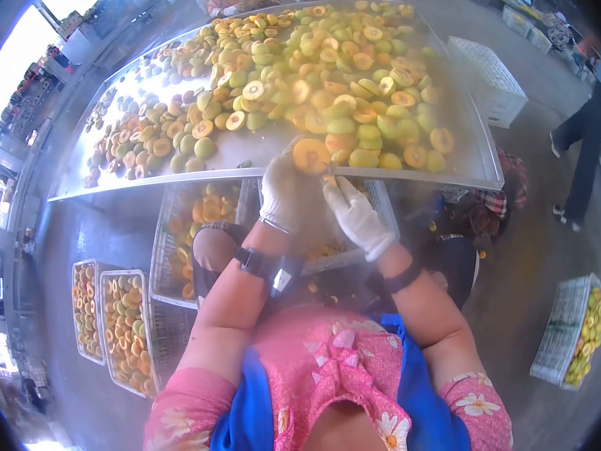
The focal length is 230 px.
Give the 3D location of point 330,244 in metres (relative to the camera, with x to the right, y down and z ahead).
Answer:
(0.090, 0.058, 0.683)

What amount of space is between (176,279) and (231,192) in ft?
1.26

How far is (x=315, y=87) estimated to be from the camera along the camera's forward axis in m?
0.54

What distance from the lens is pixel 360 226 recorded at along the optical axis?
1.070 feet

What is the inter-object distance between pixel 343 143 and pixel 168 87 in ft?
2.90

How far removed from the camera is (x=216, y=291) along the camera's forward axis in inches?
12.60

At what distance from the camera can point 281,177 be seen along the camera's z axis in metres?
0.36

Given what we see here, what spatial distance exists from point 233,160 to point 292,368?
507 millimetres

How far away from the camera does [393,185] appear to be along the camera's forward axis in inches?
23.50

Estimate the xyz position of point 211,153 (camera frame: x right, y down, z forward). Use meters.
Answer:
(-0.245, -0.198, 0.582)

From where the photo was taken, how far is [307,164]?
0.39 meters

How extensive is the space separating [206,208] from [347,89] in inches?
21.63

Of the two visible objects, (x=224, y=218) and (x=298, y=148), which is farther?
(x=224, y=218)

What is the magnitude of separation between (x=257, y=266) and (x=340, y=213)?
149 millimetres

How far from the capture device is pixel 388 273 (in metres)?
0.34

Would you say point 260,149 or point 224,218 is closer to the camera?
point 260,149

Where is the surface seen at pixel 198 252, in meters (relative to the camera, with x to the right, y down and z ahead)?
(-0.204, 0.053, 0.426)

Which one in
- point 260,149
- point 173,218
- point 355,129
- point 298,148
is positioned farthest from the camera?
point 173,218

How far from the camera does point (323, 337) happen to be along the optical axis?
0.27m

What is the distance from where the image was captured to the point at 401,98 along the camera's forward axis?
50.5 cm

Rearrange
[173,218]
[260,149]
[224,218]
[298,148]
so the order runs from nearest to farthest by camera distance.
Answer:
[298,148] → [260,149] → [224,218] → [173,218]

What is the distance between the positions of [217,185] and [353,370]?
2.413 ft
